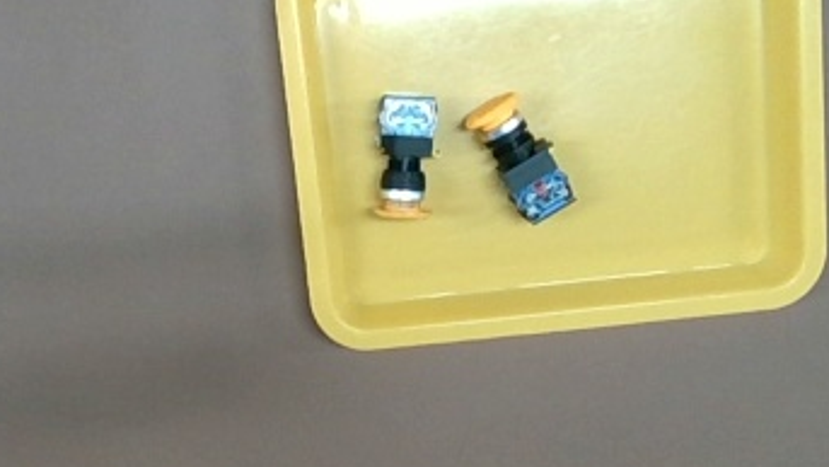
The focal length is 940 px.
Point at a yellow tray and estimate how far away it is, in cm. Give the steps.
Position in the image: (651, 27)
Endpoints: (293, 147), (819, 91)
Size in the image = sqrt((819 - 293)^2 + (147 - 91)^2) = 529 px
Real size: about 33.4 cm
Depth = focal length * real size / size in the image = 940 * 33.4 / 529 = 59.3 cm
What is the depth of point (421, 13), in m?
0.61
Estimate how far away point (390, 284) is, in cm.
64.4
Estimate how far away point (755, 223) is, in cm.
62.5
